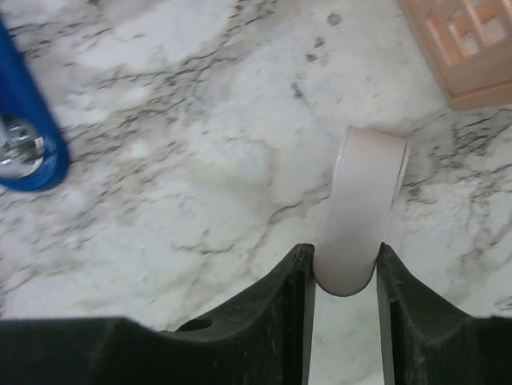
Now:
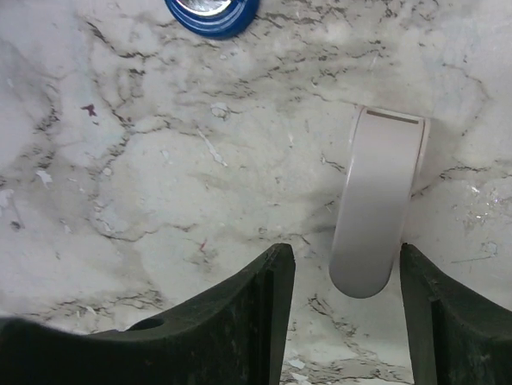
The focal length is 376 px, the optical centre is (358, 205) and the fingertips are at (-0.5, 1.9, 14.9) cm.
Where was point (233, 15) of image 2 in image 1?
[46, 168]
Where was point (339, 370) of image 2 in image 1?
out of view
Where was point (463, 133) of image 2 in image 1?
[267, 183]
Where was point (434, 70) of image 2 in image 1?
[223, 146]
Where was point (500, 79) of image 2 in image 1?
[275, 133]
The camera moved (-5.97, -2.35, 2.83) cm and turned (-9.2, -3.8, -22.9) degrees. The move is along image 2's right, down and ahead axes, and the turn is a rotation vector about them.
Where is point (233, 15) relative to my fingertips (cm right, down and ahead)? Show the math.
Match in image 1: (46, 168)
Lens distortion: small
Corrected for the turn = (46, 168) rotated by (9.2, 3.8, 22.9) degrees = (120, -6)
Shift in x = 120 − 233 = -113 px
Pixels from centre = 120 − 358 = -238 px
Depth = (focal length × move right − pixels from centre × move ahead) ÷ shift = (376 × (-5.97) − (-238) × 2.83) ÷ (-113) = (-2244.72 − (-673.54)) ÷ (-113) = -1571.18 ÷ (-113) = 13.9 cm
Right of the camera = (x − centre x) × depth ÷ focal length = (233 − 358) × 13.9 ÷ 376 = -4.6 cm
Down from the camera = (y − centre y) × depth ÷ focal length = (15 − 205) × 13.9 ÷ 376 = -7.0 cm
Offset = (right, down, depth) − fingertips = (-4.6, -7.0, 13.9) − (-0.5, 1.9, 14.9) = (-4.1, -8.9, -1.0) cm
Between the fingers? no
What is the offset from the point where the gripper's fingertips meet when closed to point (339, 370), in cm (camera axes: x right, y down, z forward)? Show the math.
Match in image 1: out of view, so can't triangulate
Estimated depth ≈ 19.8 cm
Right of the camera = (x − centre x) × depth ÷ focal length = (339 − 358) × 19.8 ÷ 376 = -1.0 cm
Down from the camera = (y − centre y) × depth ÷ focal length = (370 − 205) × 19.8 ÷ 376 = 8.7 cm
Offset = (right, down, depth) − fingertips = (-1.0, 8.7, 19.8) − (-0.5, 1.9, 14.9) = (-0.5, 6.8, 4.9) cm
Between the fingers? no
